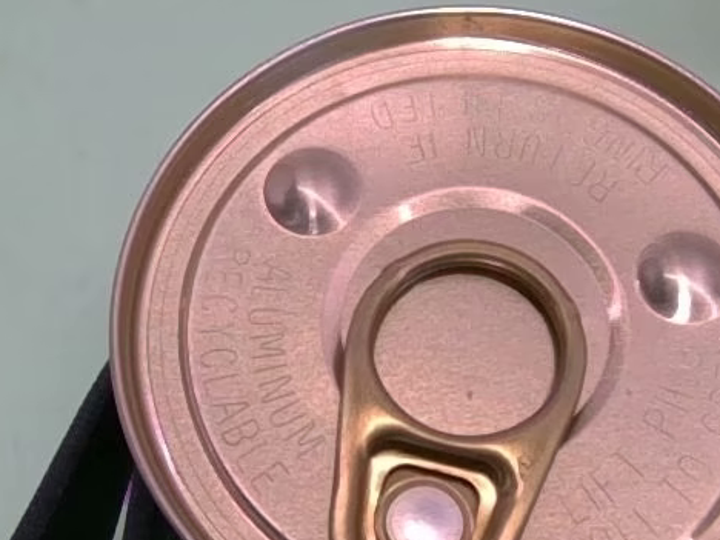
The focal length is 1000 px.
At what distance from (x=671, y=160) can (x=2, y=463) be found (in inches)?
5.07

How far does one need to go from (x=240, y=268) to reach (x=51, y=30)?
152mm

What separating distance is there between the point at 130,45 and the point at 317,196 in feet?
0.45

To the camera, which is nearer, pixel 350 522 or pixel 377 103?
pixel 350 522

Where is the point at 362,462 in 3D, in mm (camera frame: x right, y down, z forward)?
(0, 17, 87)

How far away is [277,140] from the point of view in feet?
0.34

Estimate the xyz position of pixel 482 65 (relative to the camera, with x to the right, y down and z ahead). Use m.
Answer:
(0.013, -0.021, 0.108)

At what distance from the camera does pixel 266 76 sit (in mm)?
107

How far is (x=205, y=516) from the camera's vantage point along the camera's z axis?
0.09m

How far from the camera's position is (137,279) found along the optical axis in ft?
0.32

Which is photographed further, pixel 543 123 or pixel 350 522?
pixel 543 123

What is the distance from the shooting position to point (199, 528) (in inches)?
3.44

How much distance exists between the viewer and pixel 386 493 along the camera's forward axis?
86mm

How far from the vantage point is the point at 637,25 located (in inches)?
8.60

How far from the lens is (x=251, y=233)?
0.328ft

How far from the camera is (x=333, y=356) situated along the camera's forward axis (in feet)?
0.31

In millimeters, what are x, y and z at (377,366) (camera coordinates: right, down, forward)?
(2, 9, 92)

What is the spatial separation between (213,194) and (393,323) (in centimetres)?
2.3

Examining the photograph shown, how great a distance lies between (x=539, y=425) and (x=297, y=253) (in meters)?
0.03
